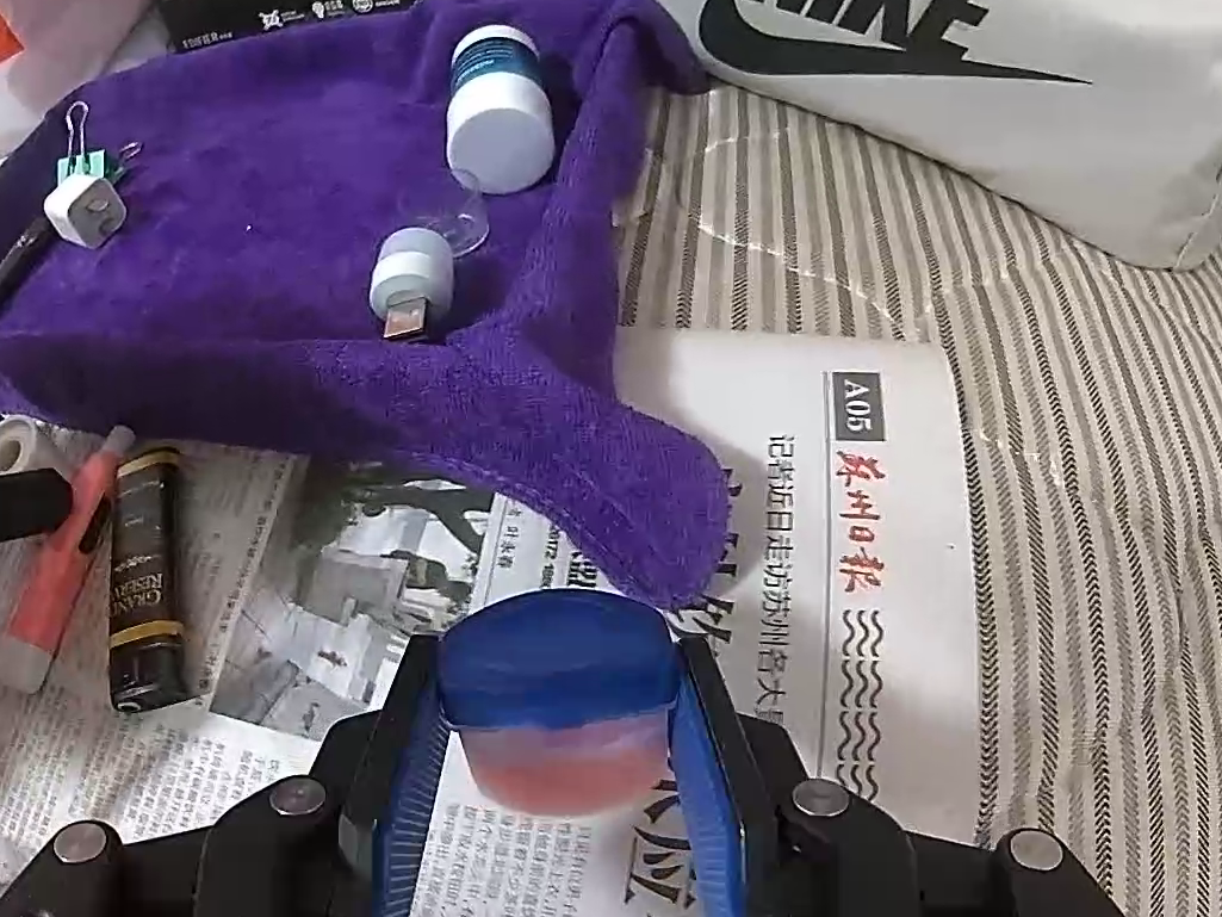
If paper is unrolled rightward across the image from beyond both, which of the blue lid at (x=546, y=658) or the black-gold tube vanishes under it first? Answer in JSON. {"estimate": "the black-gold tube"}
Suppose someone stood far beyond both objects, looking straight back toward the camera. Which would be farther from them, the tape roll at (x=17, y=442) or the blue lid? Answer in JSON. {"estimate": "the blue lid"}
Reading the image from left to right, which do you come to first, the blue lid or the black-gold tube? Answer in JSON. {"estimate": "the black-gold tube"}
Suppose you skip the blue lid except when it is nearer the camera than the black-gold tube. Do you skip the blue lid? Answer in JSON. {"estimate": "no"}
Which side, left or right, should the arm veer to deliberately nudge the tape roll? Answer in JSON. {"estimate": "left"}
